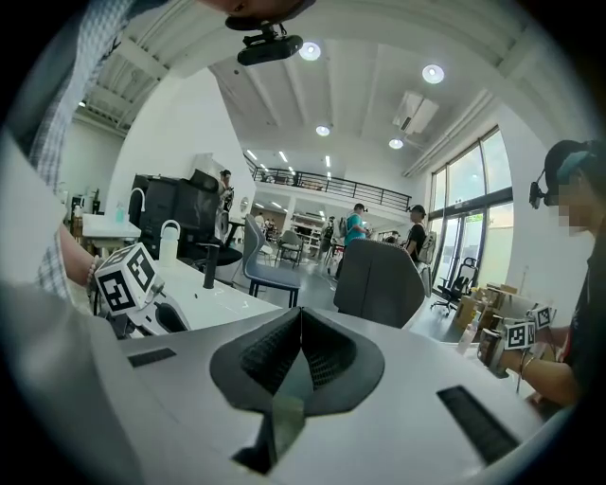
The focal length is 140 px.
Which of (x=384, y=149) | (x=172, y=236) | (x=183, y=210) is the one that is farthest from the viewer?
(x=384, y=149)

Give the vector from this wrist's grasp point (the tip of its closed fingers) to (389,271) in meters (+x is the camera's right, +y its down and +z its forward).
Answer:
(0.348, 0.075, 0.399)

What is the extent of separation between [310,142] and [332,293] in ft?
19.310

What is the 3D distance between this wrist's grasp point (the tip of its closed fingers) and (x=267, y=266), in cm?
111.0

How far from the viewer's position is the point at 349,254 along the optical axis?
0.677 meters

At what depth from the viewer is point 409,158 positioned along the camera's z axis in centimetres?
464.6

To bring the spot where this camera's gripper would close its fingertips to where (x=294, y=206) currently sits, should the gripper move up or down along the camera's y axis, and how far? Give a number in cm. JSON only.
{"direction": "up", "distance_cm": 140.5}

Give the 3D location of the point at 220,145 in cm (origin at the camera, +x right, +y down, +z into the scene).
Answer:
(-193.3, -217.8, 267.4)

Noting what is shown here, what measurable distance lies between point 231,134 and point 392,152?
234.40 inches

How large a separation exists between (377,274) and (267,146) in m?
6.891

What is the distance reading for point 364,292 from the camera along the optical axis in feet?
1.974

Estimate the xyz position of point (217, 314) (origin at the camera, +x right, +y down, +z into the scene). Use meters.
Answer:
(-0.271, 0.240, 0.377)

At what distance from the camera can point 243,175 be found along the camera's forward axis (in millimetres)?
3885

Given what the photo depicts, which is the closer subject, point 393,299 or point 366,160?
point 393,299

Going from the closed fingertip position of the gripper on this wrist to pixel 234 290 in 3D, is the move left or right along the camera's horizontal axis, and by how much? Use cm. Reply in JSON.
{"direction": "left", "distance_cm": 28.3}

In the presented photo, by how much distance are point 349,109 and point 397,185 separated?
3.524 metres

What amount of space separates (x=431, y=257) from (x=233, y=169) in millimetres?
4571

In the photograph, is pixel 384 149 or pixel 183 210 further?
pixel 384 149

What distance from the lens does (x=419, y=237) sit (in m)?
1.640

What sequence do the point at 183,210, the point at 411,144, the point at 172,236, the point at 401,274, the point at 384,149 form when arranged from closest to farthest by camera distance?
the point at 401,274
the point at 172,236
the point at 183,210
the point at 411,144
the point at 384,149

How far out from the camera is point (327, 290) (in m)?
2.283

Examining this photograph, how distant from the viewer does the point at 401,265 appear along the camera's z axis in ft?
1.544

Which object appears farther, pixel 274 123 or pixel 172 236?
pixel 274 123

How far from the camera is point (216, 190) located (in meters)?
1.363

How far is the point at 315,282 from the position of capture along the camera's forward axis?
8.326ft

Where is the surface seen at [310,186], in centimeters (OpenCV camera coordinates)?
(28.6, -227.3, 587.9)

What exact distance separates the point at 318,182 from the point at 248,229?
555.6cm
